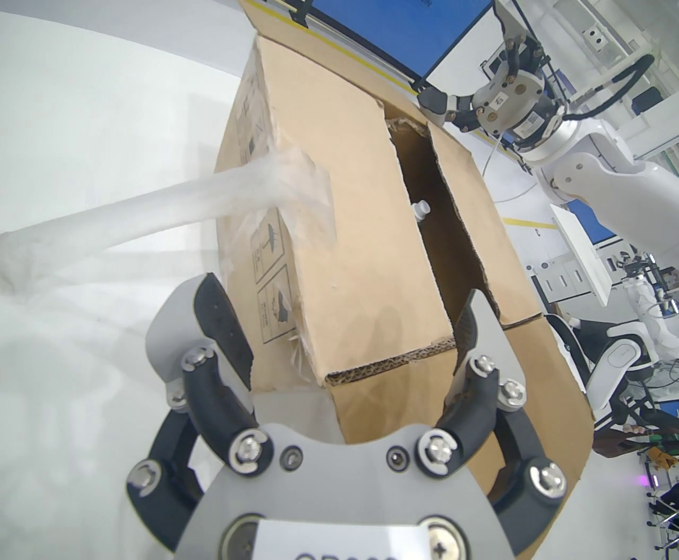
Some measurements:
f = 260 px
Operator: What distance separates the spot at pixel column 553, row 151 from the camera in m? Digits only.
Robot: 0.297
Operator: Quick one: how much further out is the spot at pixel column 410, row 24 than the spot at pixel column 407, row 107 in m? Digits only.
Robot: 1.775
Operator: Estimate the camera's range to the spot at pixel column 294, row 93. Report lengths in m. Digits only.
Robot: 0.164
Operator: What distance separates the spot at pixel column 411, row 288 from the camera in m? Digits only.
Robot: 0.168
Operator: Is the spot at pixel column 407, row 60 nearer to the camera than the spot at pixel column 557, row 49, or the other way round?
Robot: spot at pixel column 407, row 60
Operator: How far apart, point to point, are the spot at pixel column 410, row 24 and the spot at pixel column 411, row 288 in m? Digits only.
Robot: 2.949
